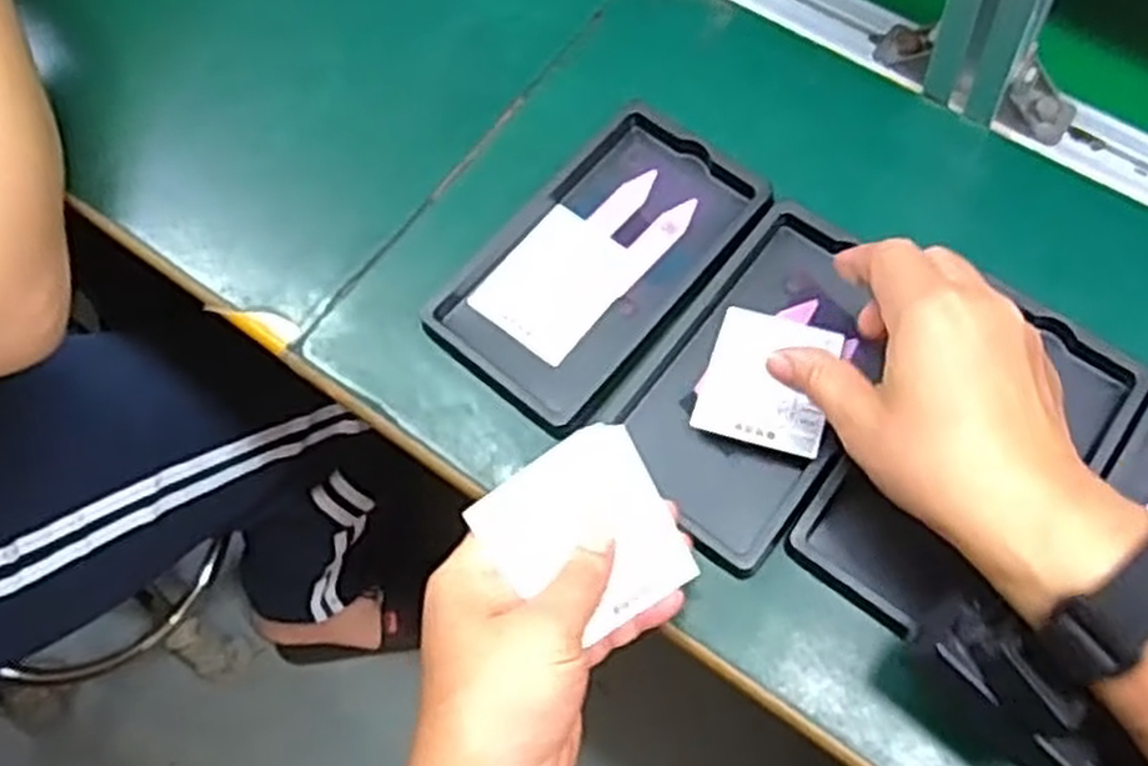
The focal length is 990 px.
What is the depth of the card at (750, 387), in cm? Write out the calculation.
Edge pixels: (695, 385), (825, 424)
True span ≈ 6.1 cm
Span in pixels = √((825 − 695)² + (424 − 385)²) = 136 px
Distance from the camera = focal length × true span ÷ span in pixels = 990 × 6.1 ÷ 136 = 44.4 cm
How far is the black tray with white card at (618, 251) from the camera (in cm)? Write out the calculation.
Edge pixels: (704, 144), (488, 383)
True span ≈ 15.7 cm
Span in pixels = √((704 − 488)² + (383 − 144)²) = 322 px
Distance from the camera = focal length × true span ÷ span in pixels = 990 × 15.7 ÷ 322 = 48.3 cm
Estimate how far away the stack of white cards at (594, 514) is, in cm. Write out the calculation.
Edge pixels: (541, 454), (645, 615)
True span ≈ 7.4 cm
Span in pixels = √((645 − 541)² + (615 − 454)²) = 192 px
Distance from the camera = focal length × true span ÷ span in pixels = 990 × 7.4 ÷ 192 = 38.2 cm
